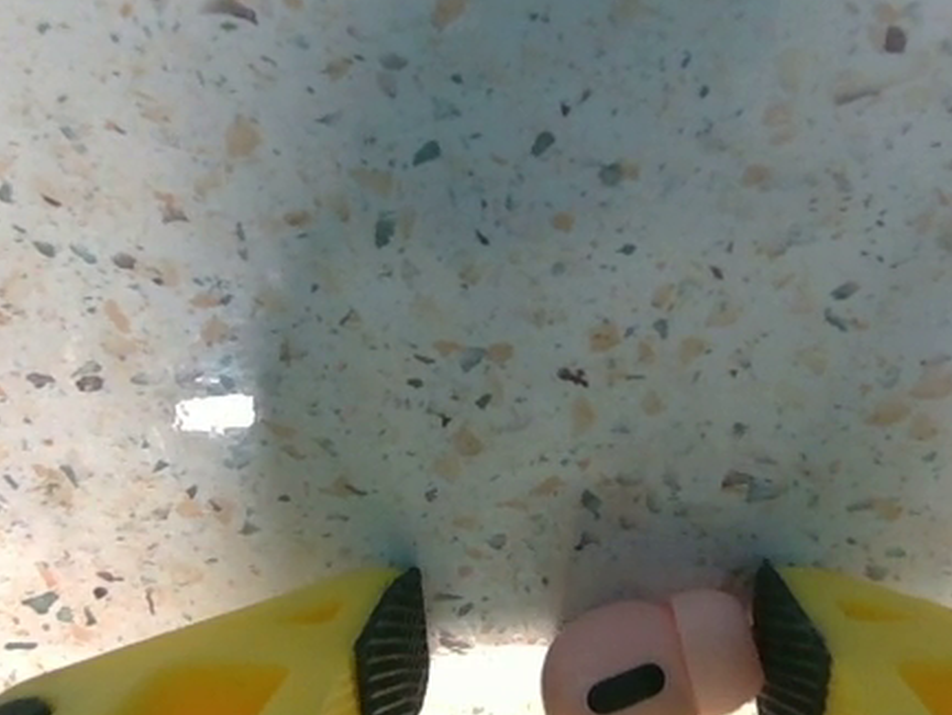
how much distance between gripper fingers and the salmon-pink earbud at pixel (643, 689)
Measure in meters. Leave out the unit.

0.011

